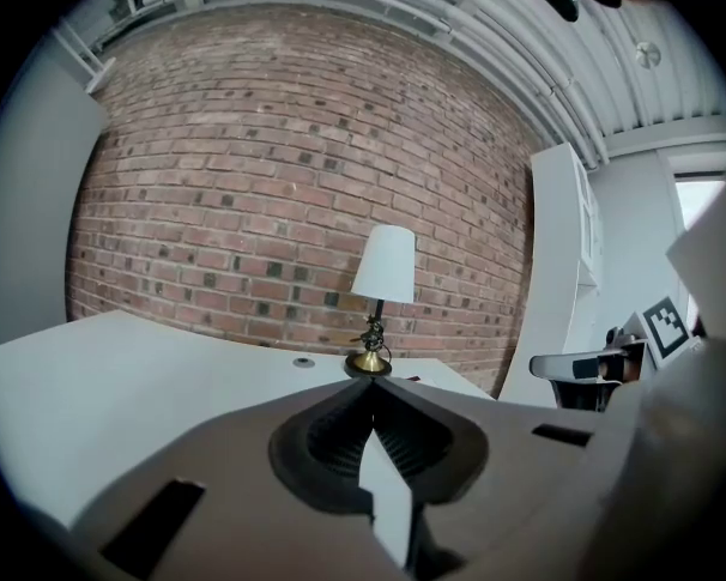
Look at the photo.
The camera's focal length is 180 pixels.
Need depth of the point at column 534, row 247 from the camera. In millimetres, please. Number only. 704
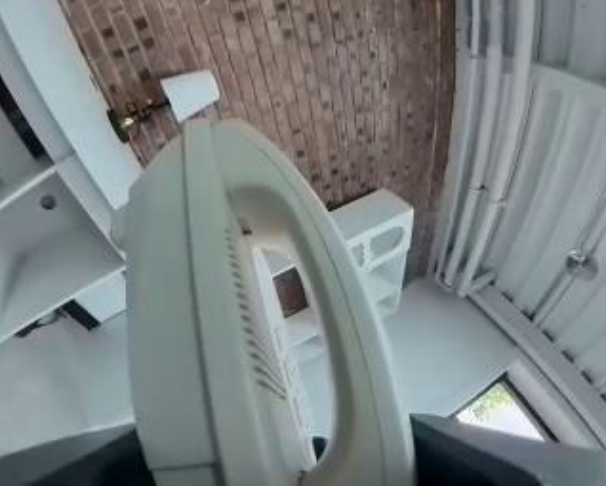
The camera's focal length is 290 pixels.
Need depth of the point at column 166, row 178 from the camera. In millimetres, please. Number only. 100
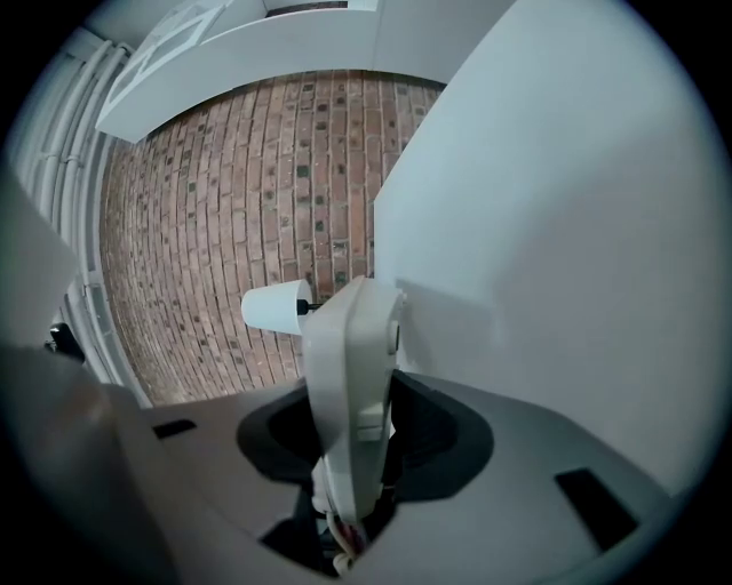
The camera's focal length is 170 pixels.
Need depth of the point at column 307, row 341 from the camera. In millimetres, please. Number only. 64
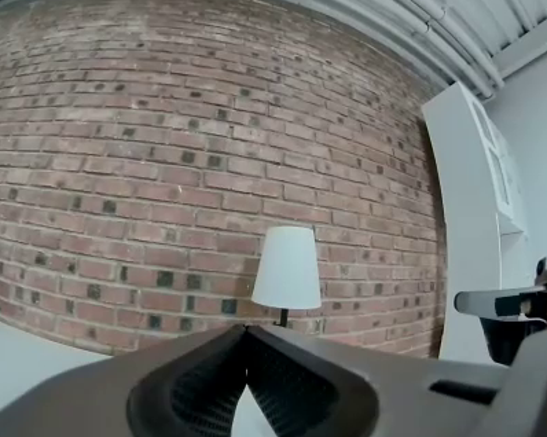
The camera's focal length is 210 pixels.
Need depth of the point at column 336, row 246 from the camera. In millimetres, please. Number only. 666
